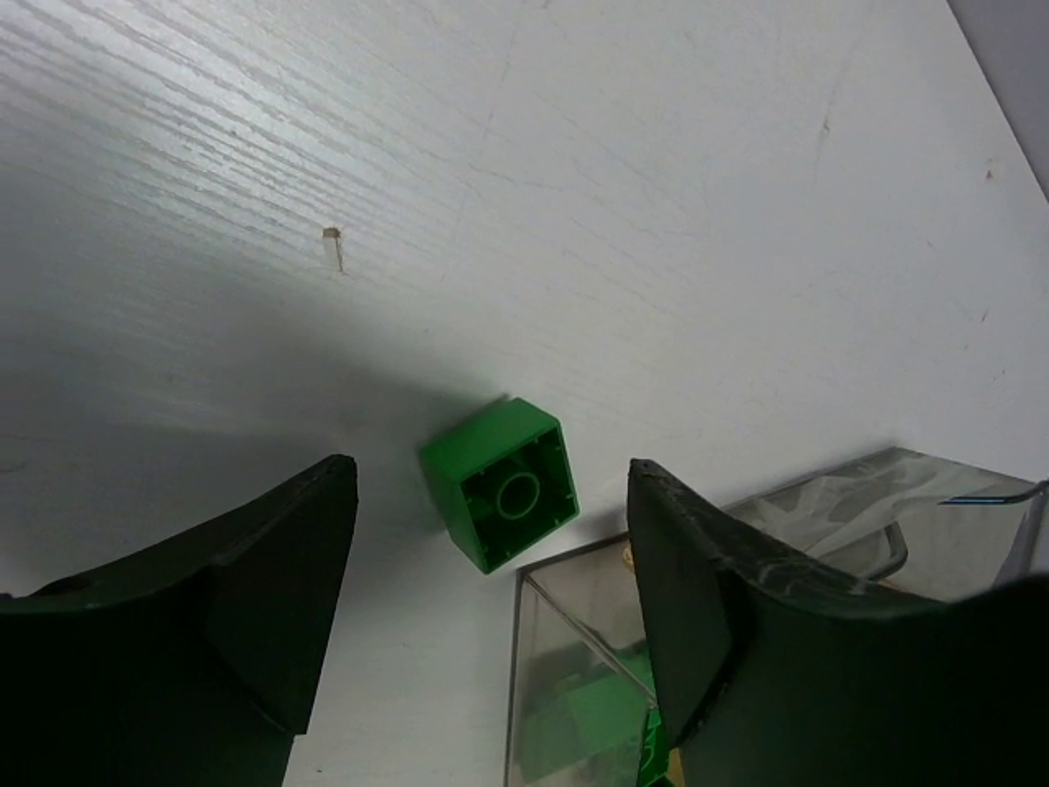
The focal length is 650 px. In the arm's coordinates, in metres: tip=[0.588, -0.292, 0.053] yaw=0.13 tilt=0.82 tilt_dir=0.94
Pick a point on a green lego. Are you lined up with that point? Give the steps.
Green lego: pixel (497, 471)
Spot straight below the gripper: (469, 460)
Offset right in the image ~ 0.007 m
Offset up in the image ~ -0.005 m
Image right, in the arm's axes = (cos(yaw), sin(yaw)) = (cos(0.13), sin(0.13)) = (0.992, 0.130)
Image up, in the arm's axes = (-sin(yaw), cos(yaw)) = (-0.130, 0.992)
Move = offset right * image right + offset up * image up = 0.007 * (0.992, 0.130) + (-0.005) * (-0.130, 0.992) = (0.008, -0.004) m
Target = tip + move = (0.588, -0.292) + (0.008, -0.004) = (0.596, -0.296) m
Length of the move = sqrt(0.008**2 + (-0.004)**2) = 0.009 m
Lined up (within 0.02 m)? 0.009 < 0.02, so yes
